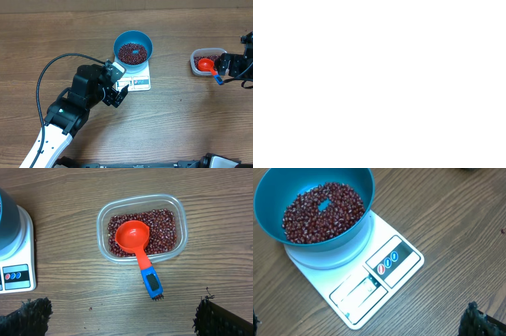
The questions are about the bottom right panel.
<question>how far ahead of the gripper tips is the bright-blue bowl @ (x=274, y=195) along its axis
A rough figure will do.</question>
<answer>26 centimeters</answer>
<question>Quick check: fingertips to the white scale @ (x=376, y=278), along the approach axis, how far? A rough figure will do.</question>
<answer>19 centimeters</answer>
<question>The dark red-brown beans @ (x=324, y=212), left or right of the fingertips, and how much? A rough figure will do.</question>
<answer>6 centimeters left</answer>
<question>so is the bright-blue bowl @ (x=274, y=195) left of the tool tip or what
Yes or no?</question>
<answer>yes</answer>
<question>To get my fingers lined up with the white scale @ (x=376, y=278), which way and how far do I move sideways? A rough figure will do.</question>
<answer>2 centimeters right</answer>
